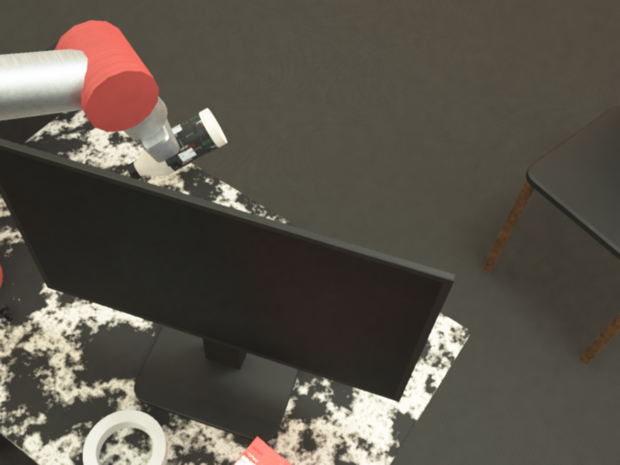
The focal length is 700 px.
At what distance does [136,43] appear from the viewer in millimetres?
2621

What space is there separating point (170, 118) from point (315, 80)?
0.544 m

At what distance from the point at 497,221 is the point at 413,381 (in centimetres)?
131.1

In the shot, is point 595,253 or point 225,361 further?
point 595,253

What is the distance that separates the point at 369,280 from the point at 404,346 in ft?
0.421

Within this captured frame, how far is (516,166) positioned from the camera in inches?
94.20

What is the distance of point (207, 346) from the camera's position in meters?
1.002

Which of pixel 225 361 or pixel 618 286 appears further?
pixel 618 286

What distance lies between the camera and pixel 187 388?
101.4 cm

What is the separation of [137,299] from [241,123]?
61.93 inches

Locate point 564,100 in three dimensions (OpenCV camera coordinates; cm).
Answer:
(93.9, -48.7, 258.8)

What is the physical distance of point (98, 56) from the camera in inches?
35.13

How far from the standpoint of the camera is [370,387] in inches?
36.03

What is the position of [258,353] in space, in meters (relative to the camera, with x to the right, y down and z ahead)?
(-0.069, 0.163, 0.943)

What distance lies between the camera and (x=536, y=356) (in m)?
1.995

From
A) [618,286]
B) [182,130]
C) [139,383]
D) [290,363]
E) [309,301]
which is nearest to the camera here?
[309,301]

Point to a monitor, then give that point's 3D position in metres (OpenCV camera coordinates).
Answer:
(222, 291), at (-0.103, 0.070, 0.830)

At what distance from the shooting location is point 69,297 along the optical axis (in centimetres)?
109.7

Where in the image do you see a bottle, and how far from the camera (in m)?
(189, 142), 1.112 m
